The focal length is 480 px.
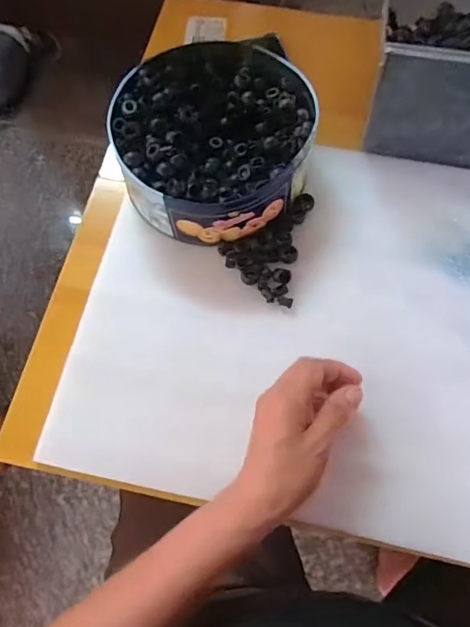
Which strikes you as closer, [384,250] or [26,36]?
[384,250]

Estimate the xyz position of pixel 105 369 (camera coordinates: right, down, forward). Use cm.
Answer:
(-11.9, 5.2, 43.9)

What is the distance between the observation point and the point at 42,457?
40.3 cm

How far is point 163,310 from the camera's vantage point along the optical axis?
1.528 ft

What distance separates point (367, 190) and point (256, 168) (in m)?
0.115

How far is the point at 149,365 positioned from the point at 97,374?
0.159 ft

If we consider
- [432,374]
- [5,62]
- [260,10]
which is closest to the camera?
[432,374]

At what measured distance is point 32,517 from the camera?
85.6 cm

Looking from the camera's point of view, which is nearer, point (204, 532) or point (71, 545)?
point (204, 532)

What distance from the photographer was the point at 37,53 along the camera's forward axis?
125.6 centimetres

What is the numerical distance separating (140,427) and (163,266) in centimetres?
15.6

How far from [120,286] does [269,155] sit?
0.631ft

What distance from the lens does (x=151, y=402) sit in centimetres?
45.0

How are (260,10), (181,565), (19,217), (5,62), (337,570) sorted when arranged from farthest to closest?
(5,62)
(19,217)
(337,570)
(260,10)
(181,565)

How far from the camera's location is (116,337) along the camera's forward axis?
448mm

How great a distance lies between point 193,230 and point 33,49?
1.124 metres

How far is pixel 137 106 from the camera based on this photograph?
434mm

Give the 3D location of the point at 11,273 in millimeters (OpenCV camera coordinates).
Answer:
(-503, -90, 1073)

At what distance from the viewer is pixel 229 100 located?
489 millimetres

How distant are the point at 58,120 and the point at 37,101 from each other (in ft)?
0.222

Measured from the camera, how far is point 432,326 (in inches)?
17.29

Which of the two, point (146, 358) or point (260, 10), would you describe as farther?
point (260, 10)

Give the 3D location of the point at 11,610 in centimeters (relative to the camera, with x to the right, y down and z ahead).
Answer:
(-38.1, 50.6, 81.3)
